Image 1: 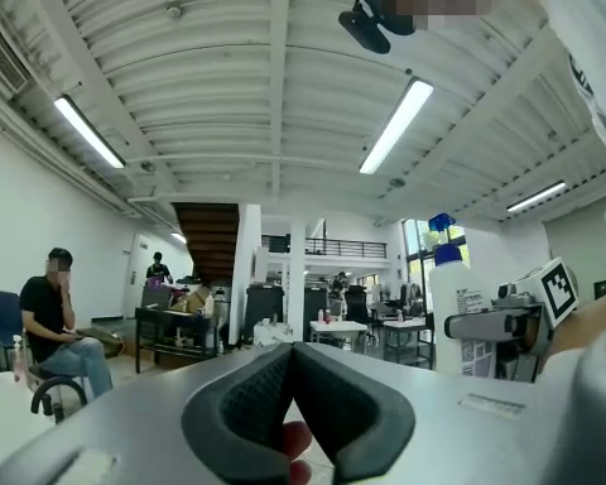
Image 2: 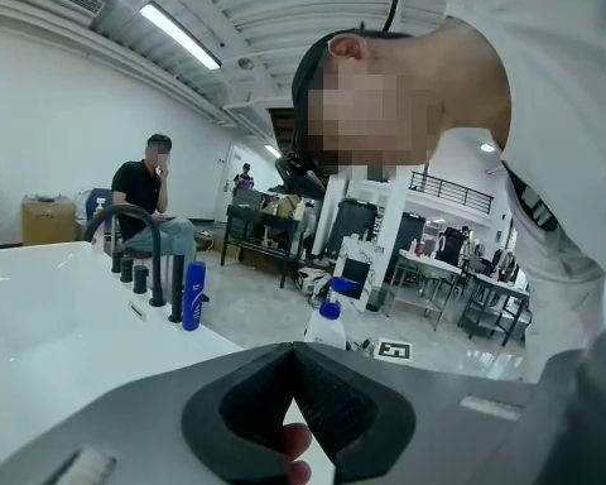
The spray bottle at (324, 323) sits 0.28 m from the camera.
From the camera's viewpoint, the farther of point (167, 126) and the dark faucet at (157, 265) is point (167, 126).
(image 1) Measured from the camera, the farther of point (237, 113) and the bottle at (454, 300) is point (237, 113).
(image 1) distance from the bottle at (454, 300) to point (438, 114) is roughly 2.26 m
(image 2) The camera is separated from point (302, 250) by 2.81 m.
